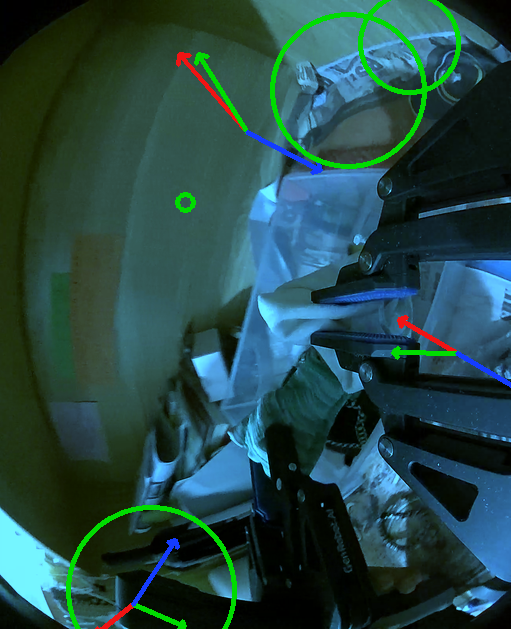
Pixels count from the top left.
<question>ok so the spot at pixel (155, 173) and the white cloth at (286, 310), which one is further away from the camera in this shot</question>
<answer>The spot at pixel (155, 173)</answer>
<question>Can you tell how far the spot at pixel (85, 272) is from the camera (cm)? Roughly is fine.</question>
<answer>22 cm</answer>
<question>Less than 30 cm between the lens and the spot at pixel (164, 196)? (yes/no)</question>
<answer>Yes</answer>
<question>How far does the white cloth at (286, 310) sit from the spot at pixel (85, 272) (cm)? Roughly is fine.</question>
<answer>24 cm</answer>
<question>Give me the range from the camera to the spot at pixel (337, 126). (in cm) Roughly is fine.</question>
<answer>22 cm</answer>
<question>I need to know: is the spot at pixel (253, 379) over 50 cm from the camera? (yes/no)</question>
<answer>No</answer>
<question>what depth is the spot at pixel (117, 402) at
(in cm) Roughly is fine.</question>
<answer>30 cm</answer>
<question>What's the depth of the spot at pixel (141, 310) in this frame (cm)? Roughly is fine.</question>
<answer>28 cm</answer>
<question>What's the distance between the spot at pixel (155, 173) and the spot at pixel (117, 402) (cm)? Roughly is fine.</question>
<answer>32 cm</answer>
